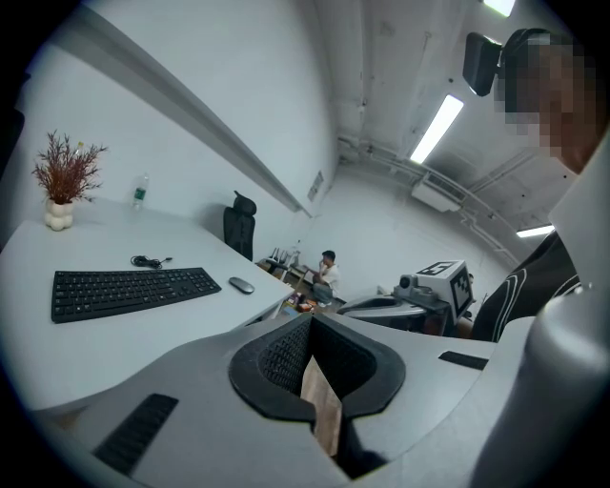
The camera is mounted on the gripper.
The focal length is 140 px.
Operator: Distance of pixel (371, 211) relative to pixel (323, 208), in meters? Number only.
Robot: 1.081
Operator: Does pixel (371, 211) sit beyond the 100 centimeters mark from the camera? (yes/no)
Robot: Yes.
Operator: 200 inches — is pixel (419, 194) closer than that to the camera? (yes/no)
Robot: Yes.
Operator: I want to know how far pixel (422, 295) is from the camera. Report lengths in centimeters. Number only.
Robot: 15.3
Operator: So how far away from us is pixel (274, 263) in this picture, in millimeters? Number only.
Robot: 1450
